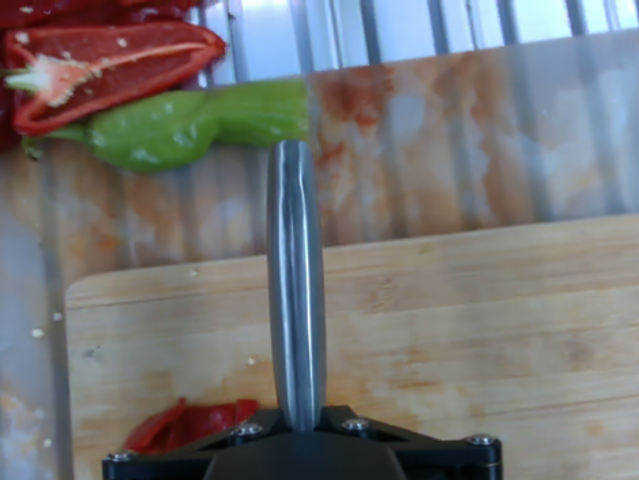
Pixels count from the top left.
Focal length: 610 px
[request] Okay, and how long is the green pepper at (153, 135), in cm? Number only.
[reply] 12.3
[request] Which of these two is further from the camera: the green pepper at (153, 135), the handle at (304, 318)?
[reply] green pepper
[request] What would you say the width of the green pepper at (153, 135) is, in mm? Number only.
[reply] 41
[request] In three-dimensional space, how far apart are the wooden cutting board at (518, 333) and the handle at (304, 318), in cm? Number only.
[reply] 20.4
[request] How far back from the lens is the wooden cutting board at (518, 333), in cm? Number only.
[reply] 32.6
